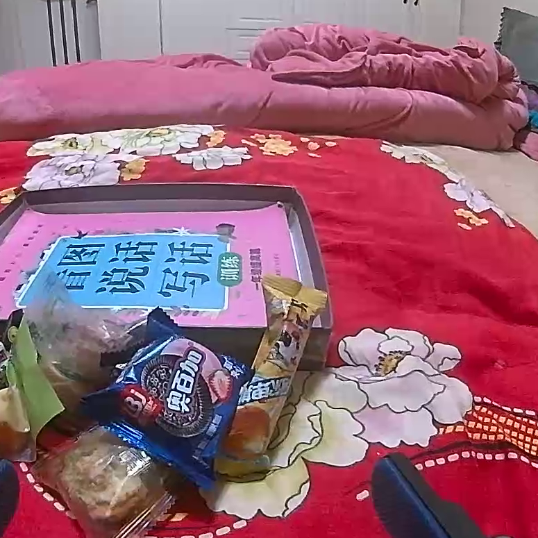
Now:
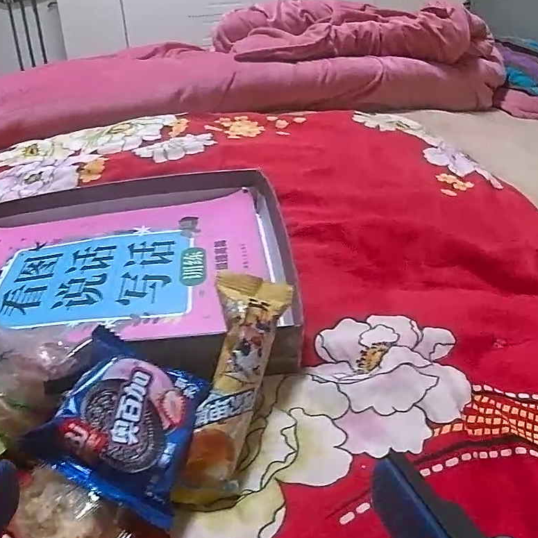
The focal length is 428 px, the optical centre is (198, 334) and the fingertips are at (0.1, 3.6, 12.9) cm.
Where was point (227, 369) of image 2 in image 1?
[269, 356]
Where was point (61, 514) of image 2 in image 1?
[113, 471]
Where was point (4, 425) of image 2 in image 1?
[58, 390]
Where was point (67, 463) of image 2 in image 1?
[121, 426]
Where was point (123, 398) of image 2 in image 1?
[178, 372]
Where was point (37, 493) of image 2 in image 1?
[89, 452]
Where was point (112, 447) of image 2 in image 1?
[167, 413]
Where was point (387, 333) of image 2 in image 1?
[402, 344]
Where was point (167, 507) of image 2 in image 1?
[210, 471]
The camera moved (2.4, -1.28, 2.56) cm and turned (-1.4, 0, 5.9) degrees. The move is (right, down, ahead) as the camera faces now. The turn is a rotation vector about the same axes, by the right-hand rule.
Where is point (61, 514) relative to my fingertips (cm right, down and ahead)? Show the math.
Match in image 1: (113, 471)
Lens distortion: too large to triangulate
Depth by eye ≈ 15.8 cm
Right of the camera ≈ -5.6 cm
Down from the camera ≈ 7.4 cm
From the fingertips = (right, down, depth) − fingertips = (-5.6, 7.4, 15.8) − (0.1, 3.6, 12.9) = (-5.7, 3.8, 2.9) cm
Between the fingers? no
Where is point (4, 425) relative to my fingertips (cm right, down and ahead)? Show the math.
Match in image 1: (58, 390)
Lens distortion: too large to triangulate
Depth by eye ≈ 19.1 cm
Right of the camera ≈ -9.5 cm
Down from the camera ≈ 4.5 cm
From the fingertips = (right, down, depth) − fingertips = (-9.5, 4.5, 19.1) − (0.1, 3.6, 12.9) = (-9.6, 0.9, 6.2) cm
Between the fingers? no
